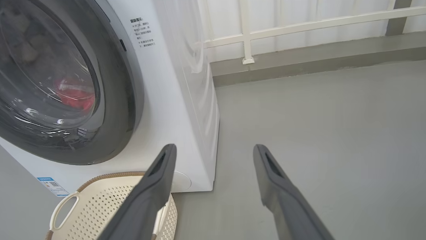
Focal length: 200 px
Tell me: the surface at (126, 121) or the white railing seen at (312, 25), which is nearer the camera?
For the surface at (126, 121) versus the white railing seen at (312, 25), closer to the camera is the surface at (126, 121).
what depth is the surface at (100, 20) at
The estimated depth of the surface at (100, 20) from the camera is 281 mm.
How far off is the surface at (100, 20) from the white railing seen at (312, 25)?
The Euclidean distance from the white railing seen at (312, 25) to the surface at (100, 20) measures 1107 mm.
